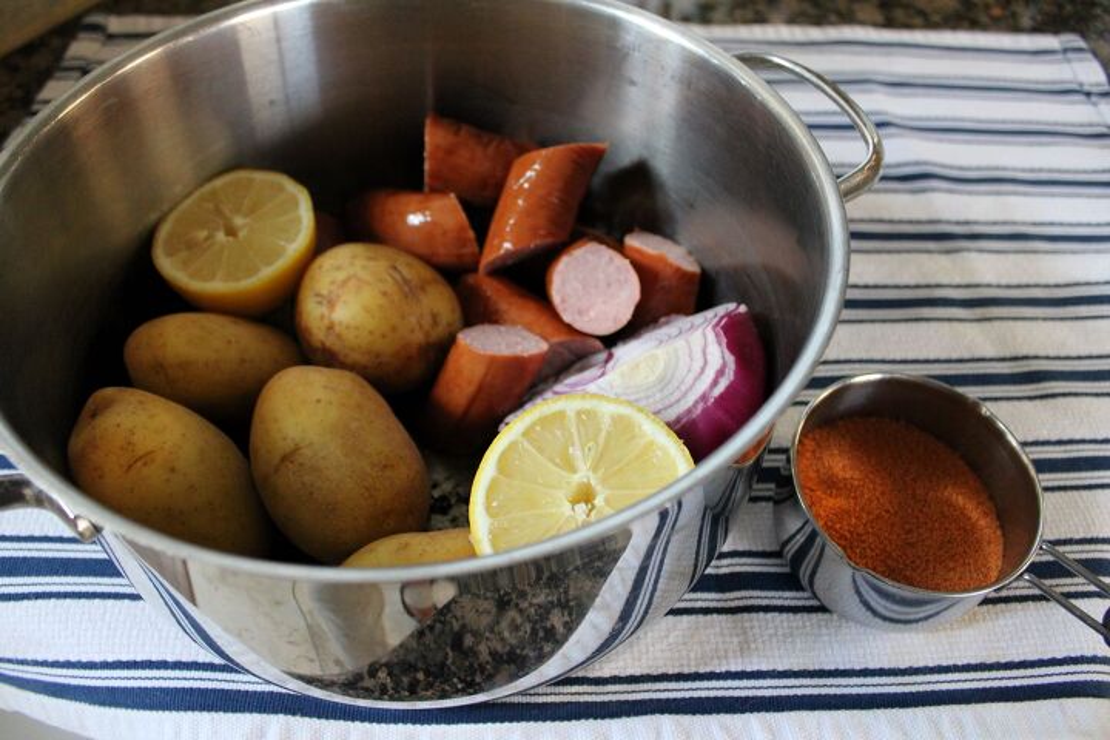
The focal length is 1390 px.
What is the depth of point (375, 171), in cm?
49.8
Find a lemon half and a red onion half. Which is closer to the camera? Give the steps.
Lemon half: pixel (569, 469), depth ≈ 38.2 cm
Red onion half: pixel (680, 375), depth ≈ 42.1 cm
Compare the depths: 38.2 < 42.1
Answer: lemon half
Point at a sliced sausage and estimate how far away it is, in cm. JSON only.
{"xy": [523, 315], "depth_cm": 45.7}
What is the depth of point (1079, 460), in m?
0.462
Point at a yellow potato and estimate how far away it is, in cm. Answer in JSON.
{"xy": [167, 470], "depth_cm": 38.1}
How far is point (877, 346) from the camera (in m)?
0.493
